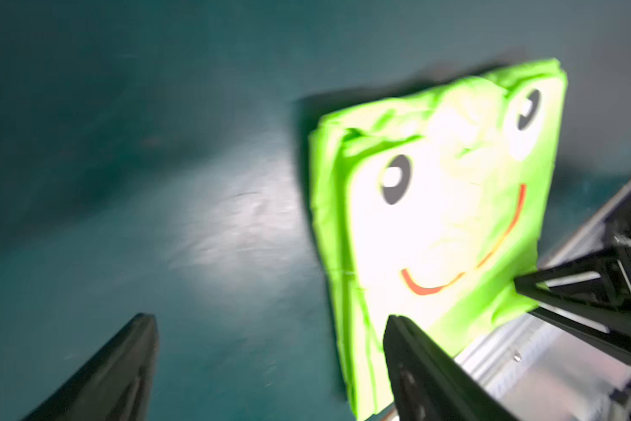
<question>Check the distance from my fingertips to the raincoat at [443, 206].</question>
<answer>About 150 mm.</answer>
